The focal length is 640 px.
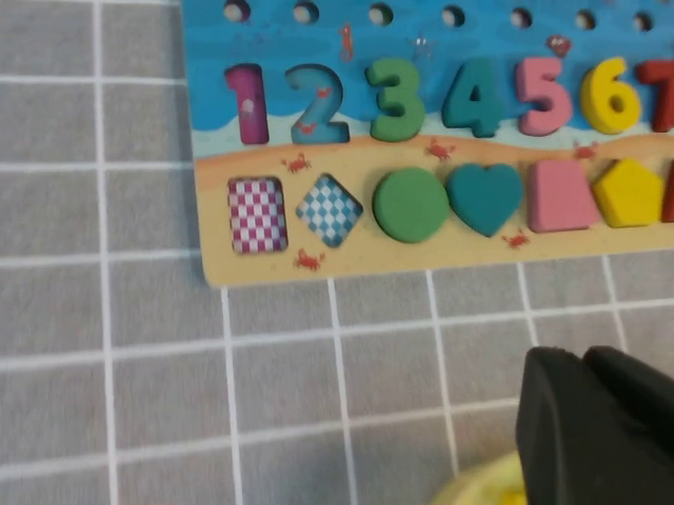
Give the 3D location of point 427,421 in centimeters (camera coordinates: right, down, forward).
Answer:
(4.0, 7.3, 29.0)

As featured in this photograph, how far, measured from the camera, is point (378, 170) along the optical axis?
0.312 m

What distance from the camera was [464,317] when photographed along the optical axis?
0.307m

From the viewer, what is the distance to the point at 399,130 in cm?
31.3

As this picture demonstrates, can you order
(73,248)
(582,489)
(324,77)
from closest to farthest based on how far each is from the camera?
(582,489) → (73,248) → (324,77)

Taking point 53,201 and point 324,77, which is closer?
point 53,201

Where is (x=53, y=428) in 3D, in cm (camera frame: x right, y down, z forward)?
(-11.4, 6.8, 25.7)

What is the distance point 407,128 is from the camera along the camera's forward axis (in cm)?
31.4

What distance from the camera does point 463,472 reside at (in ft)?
0.945

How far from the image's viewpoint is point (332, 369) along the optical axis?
0.942ft

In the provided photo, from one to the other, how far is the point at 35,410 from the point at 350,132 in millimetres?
185

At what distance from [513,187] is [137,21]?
19.9 cm

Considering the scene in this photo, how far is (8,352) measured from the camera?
0.260m

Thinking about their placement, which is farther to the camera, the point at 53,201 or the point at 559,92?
the point at 559,92

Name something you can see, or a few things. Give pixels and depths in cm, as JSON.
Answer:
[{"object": "board", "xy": [264, 268], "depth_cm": 28.8}]

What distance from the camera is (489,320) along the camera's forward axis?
1.011ft

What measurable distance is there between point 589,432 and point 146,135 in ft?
0.845

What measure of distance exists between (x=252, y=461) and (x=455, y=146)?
18.0 cm
